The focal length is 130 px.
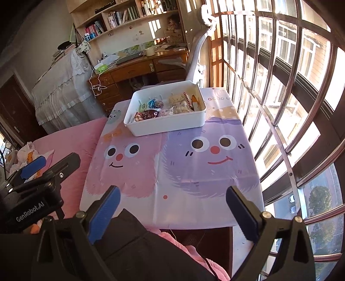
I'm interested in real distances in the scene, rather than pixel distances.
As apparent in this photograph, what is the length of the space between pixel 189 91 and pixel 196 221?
55.6 cm

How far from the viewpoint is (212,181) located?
1.216 ft

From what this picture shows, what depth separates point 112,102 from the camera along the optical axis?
1456 mm

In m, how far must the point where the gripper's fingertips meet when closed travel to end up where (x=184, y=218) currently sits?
0.25

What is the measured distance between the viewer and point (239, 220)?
0.08 metres

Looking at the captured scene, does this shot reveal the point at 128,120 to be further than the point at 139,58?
No

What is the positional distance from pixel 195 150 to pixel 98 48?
74.87 inches

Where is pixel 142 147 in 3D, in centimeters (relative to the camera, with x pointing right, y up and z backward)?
(-11.6, 0.6, -49.5)

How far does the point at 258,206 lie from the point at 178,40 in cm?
162.6

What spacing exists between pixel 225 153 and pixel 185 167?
0.14m

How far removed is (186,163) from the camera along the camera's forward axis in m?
0.42

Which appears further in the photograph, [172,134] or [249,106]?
[249,106]

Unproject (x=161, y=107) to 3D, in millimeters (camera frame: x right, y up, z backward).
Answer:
(-51, 191, -585)

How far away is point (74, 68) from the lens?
1010 mm

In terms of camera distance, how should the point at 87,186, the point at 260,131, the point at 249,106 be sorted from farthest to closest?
the point at 249,106 → the point at 260,131 → the point at 87,186

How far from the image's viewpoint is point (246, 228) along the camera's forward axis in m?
0.07

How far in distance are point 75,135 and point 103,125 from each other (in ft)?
0.94

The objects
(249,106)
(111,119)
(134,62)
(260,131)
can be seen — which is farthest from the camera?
(134,62)

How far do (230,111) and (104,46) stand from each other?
1827mm

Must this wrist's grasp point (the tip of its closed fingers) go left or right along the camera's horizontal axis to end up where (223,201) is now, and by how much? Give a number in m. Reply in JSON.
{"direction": "right", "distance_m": 0.140}

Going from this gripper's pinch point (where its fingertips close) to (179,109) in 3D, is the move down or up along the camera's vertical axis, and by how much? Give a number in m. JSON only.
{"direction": "up", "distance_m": 0.178}

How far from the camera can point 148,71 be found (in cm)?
113.4

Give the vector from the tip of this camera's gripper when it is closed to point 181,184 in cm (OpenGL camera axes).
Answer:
(2.4, -7.0, -25.7)

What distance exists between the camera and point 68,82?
109.2 centimetres

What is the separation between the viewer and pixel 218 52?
0.72 m

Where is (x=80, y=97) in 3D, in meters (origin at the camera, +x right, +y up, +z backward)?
(-1.132, 0.615, -1.230)

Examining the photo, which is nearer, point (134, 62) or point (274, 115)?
point (274, 115)
